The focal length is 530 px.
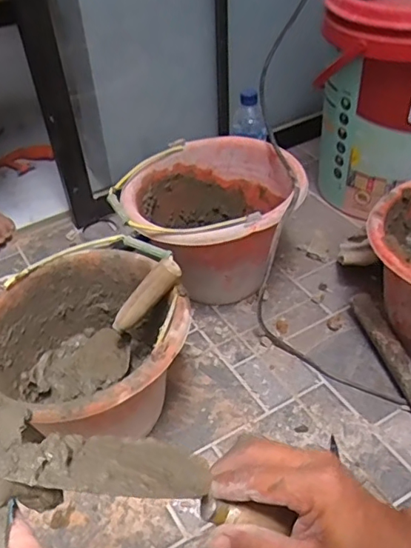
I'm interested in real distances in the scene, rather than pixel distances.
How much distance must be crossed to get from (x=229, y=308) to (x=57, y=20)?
0.613m

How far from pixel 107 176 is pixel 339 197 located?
487 mm

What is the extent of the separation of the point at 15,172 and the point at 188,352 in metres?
0.677

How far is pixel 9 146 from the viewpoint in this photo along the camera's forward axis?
1.426m

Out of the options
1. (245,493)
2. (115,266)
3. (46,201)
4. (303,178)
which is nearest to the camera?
(245,493)

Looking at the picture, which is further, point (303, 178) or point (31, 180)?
point (31, 180)

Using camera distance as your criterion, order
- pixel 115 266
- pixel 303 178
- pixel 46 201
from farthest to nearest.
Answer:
pixel 46 201 → pixel 303 178 → pixel 115 266

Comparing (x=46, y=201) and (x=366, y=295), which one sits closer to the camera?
(x=366, y=295)

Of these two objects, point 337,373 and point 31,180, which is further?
point 31,180

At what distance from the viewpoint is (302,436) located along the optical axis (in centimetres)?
73.5

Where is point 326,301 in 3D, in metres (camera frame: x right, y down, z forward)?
(0.209, 0.050, 0.932)

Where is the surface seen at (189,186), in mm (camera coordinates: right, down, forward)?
(-32, -157, 993)

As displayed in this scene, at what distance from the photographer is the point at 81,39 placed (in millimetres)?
1001

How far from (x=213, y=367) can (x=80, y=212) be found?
0.483 meters

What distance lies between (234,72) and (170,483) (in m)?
1.870

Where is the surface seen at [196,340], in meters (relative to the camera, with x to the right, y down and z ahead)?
(-0.016, 0.112, 0.875)

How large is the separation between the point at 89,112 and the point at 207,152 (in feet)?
0.934

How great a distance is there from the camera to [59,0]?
0.977 m

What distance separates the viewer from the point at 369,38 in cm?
89.0

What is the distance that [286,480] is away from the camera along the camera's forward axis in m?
0.322

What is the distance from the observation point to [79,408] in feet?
1.830

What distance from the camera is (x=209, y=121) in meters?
1.222

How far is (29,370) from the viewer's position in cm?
74.6
